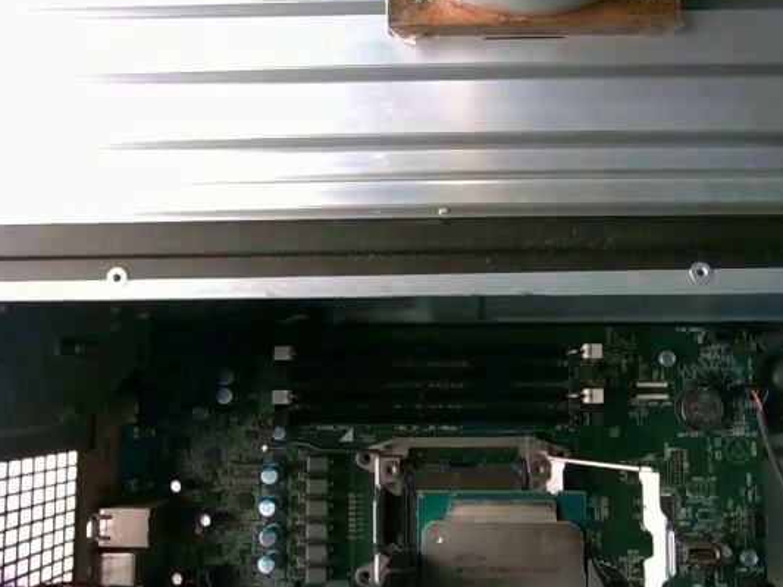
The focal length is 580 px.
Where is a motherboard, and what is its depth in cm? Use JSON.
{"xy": [301, 445], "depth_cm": 27.9}
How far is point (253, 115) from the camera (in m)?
0.316
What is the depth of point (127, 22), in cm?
32.2
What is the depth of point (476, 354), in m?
0.282
